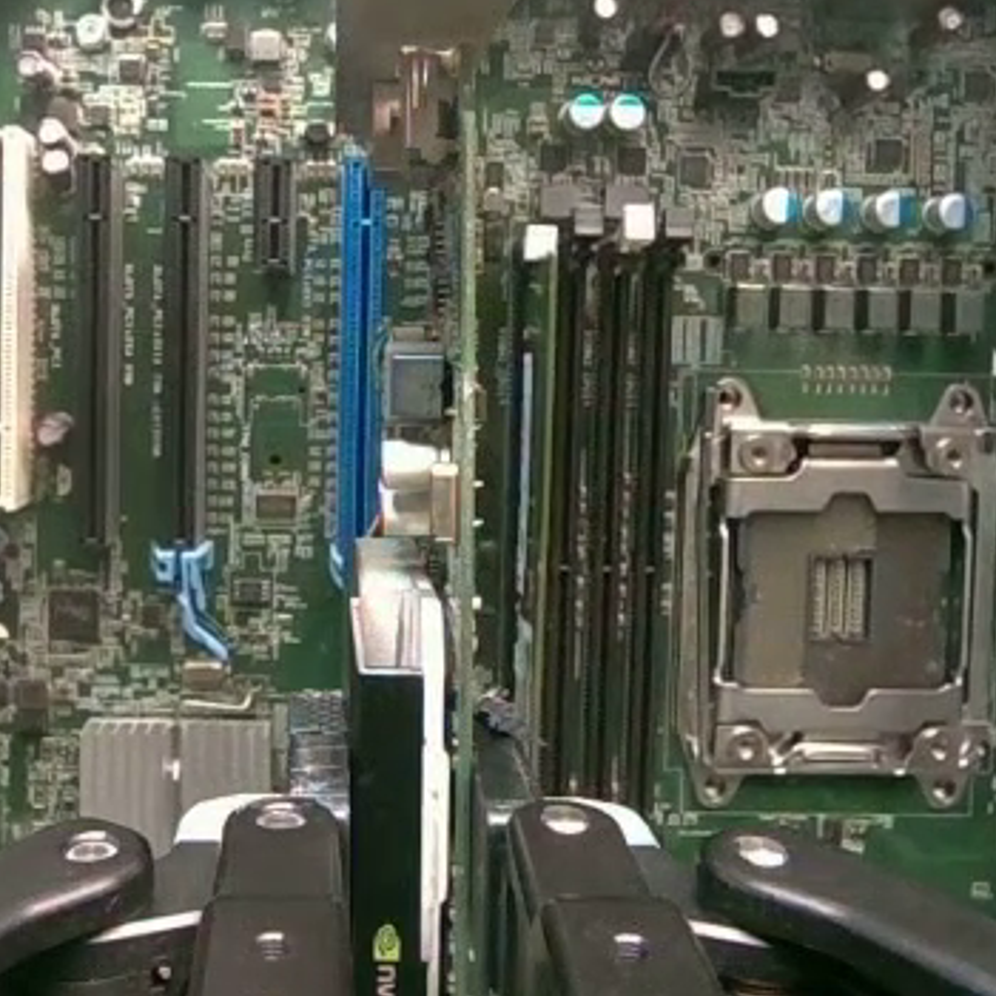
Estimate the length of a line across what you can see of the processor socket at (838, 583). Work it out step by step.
Real span ≈ 8.4 cm
Edges: (838, 422), (838, 775)
Span in the image = 775 − 422 = 353 px
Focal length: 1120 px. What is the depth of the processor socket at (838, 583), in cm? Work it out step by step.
Depth = focal length × real span / span in the image = 1120 × 8.4 / 353 = 26.7 cm
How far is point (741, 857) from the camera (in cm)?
9.9
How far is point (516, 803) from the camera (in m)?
0.120
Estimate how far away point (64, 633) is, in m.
0.265
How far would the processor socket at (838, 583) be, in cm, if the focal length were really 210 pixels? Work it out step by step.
Depth = focal length × real span / span in the image = 210 × 8.4 / 353 = 5.0 cm
